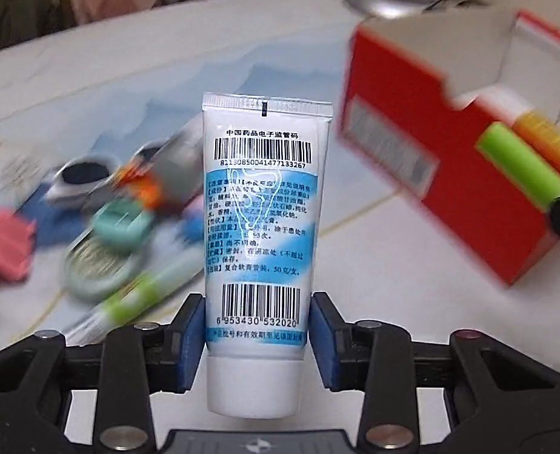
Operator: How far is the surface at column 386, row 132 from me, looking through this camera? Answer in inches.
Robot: About 14.0 inches from the camera.
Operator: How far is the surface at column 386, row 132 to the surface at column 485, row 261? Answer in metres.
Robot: Roughly 0.129 metres in a straight line.
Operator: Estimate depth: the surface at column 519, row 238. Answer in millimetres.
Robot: Estimated at 279 millimetres.
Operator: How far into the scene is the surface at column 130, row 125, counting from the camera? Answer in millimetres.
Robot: It's 401 millimetres away.
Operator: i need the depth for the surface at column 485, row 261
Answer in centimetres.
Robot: Around 31.4 centimetres.
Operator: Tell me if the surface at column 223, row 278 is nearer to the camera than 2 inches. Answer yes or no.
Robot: no
